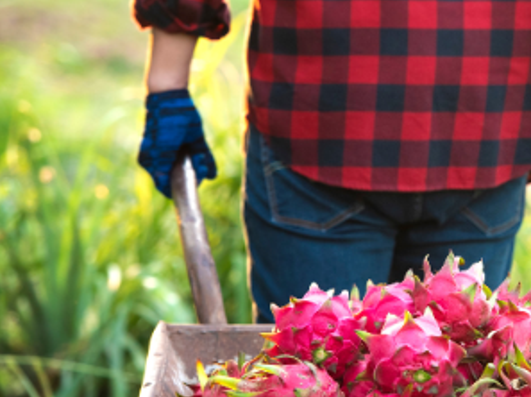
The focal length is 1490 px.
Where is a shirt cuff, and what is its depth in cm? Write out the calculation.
Position in the image: (181, 18)
Edge pixels: (133, 2), (227, 27)
Span in pixels = sqrt((227 - 133)^2 + (27 - 2)^2) = 97 px
Physical span: about 13.0 cm
Depth = focal length * physical span / span in pixels = 1490 * 13.0 / 97 = 199.7 cm
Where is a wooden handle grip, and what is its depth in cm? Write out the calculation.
Position in the image: (197, 245)
Edge pixels: (179, 161), (213, 322)
Span in pixels = sqrt((213 - 179)^2 + (322 - 161)^2) = 165 px
Physical span: about 21.0 cm
Depth = focal length * physical span / span in pixels = 1490 * 21.0 / 165 = 189.6 cm
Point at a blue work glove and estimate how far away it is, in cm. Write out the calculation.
Position in the image: (174, 138)
Edge pixels: (167, 92), (168, 197)
Span in pixels = sqrt((168 - 167)^2 + (197 - 92)^2) = 105 px
Physical span: about 14.2 cm
Depth = focal length * physical span / span in pixels = 1490 * 14.2 / 105 = 201.5 cm
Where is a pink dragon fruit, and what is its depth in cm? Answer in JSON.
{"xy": [286, 394], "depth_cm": 142.0}
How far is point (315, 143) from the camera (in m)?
1.908
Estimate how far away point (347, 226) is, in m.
1.922
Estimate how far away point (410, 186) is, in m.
1.897
